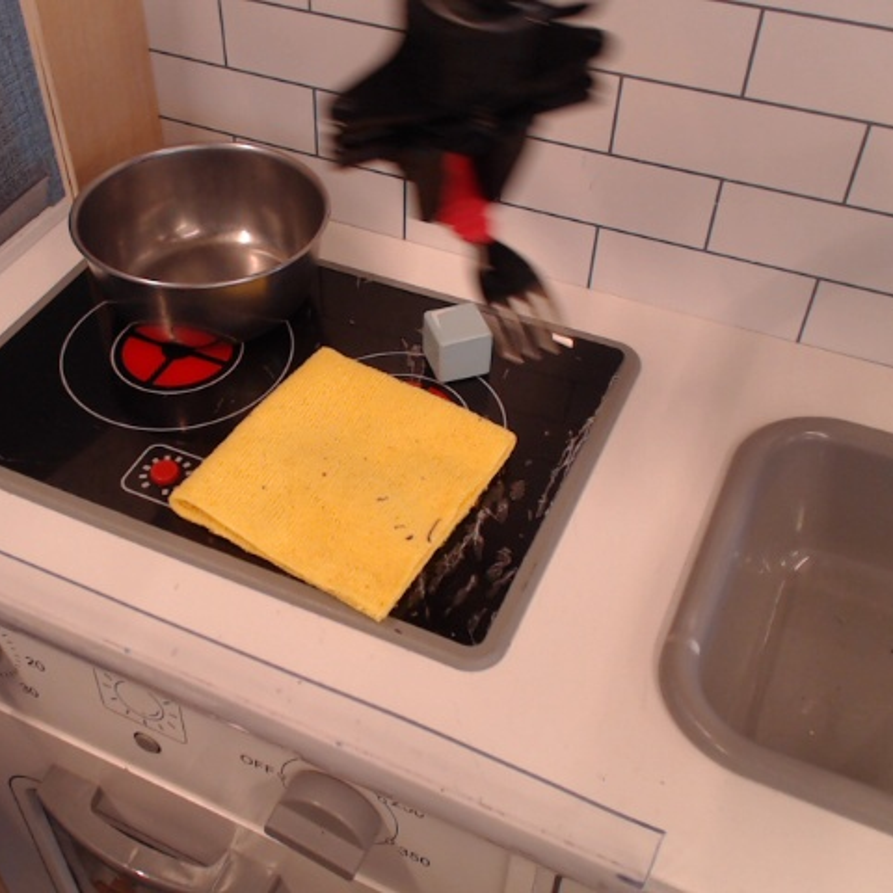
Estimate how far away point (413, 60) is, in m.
0.389
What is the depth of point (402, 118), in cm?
38.1
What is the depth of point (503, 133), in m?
0.407
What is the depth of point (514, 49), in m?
0.364
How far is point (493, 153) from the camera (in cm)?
42.3
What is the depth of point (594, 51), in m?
0.394
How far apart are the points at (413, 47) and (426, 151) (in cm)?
3.6
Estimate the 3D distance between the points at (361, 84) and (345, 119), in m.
0.016
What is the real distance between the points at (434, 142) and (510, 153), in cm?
3.5
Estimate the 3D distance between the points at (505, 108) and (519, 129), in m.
0.010
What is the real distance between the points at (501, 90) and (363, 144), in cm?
5.1
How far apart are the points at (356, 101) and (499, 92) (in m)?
0.049
